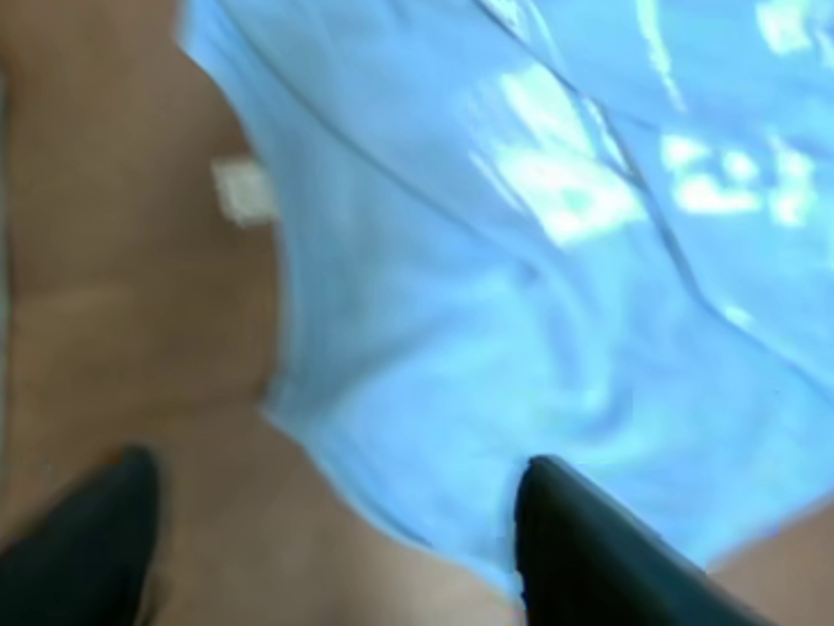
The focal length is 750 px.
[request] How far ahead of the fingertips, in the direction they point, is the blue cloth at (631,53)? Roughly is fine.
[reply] The blue cloth at (631,53) is 27 centimeters ahead.
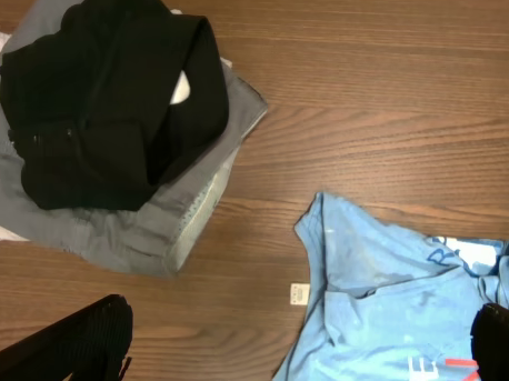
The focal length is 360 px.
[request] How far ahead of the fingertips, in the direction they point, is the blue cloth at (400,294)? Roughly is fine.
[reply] The blue cloth at (400,294) is 26 centimeters ahead.
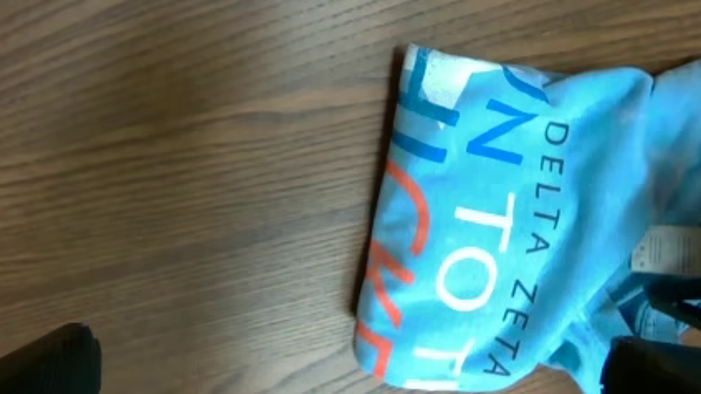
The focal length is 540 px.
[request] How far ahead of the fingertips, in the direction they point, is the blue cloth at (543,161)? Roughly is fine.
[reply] The blue cloth at (543,161) is 20 centimeters ahead.
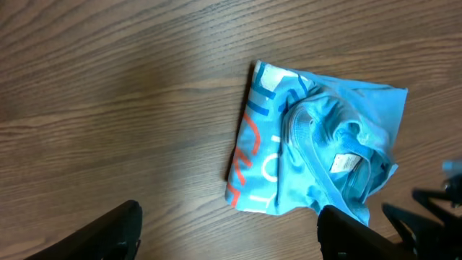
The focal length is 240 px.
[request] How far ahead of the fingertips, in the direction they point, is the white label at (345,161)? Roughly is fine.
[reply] The white label at (345,161) is 19 centimeters ahead.
